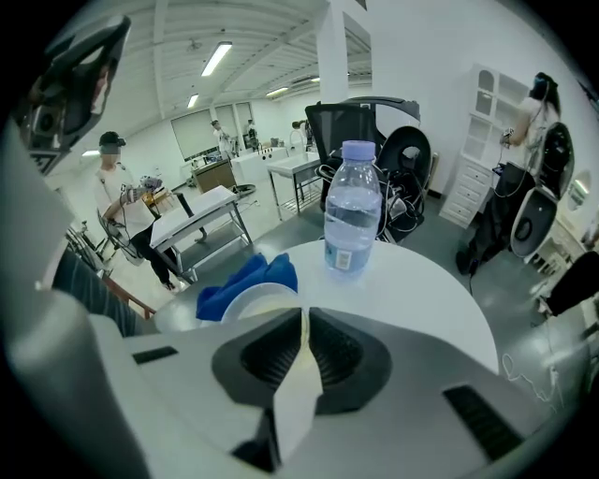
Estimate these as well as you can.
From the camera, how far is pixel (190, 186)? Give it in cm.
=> 369.3
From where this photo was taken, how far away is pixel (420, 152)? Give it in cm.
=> 53.8
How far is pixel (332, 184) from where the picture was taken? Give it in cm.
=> 14.4
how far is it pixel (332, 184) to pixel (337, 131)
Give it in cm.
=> 74.0
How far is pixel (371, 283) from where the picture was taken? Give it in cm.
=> 21.4
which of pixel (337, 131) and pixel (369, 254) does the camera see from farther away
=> pixel (337, 131)
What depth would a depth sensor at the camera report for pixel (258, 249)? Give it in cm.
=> 125.1
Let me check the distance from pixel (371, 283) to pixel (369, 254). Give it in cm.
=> 6.5
